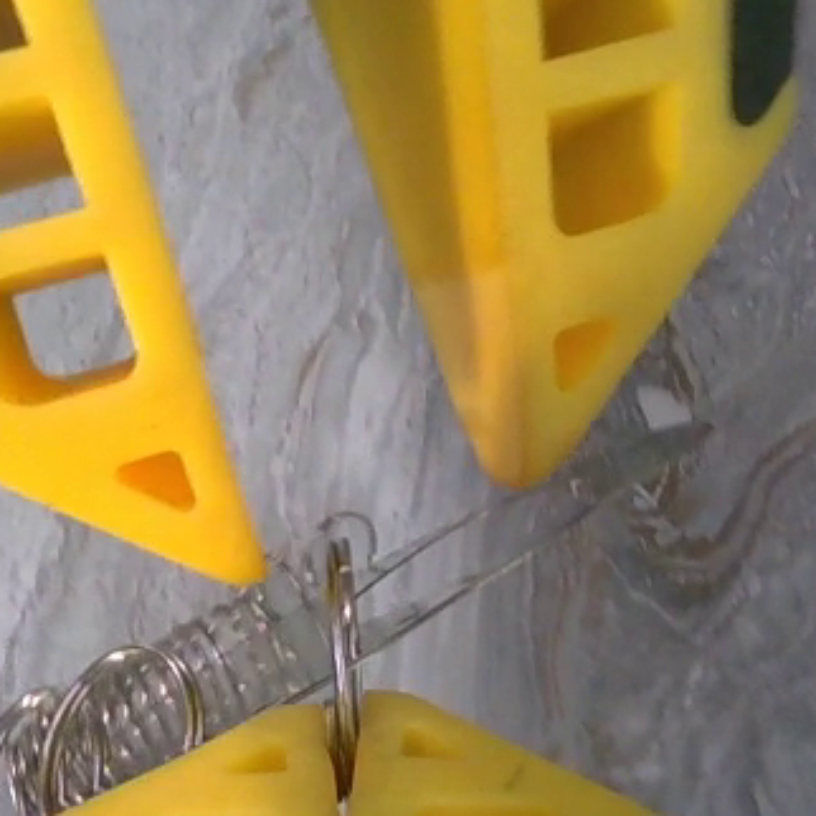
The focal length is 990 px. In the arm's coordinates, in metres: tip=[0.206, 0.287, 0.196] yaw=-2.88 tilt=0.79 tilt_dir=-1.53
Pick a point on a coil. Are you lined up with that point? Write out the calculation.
Coil: at (97, 723)
Going straight down, the gripper lands at: (198, 733)
Error right in the image ~ -0.026 m
Error up in the image ~ 0.003 m
Image right, in the arm's axes = (cos(yaw), sin(yaw)) = (cos(-2.88), sin(-2.88)) = (-0.966, -0.259)
Image up, in the arm's axes = (-sin(yaw), cos(yaw)) = (0.259, -0.966)
Move = error right * image right + error up * image up = -0.026 * (-0.966, -0.259) + 0.003 * (0.259, -0.966) = (0.026, 0.004) m
Goal = tip + move = (0.206, 0.287) + (0.026, 0.004) = (0.232, 0.291) m
Distance to move = sqrt(0.026**2 + 0.004**2) = 0.026 m
Lined up (within 0.02 m)? 0.026 >= 0.02, so no
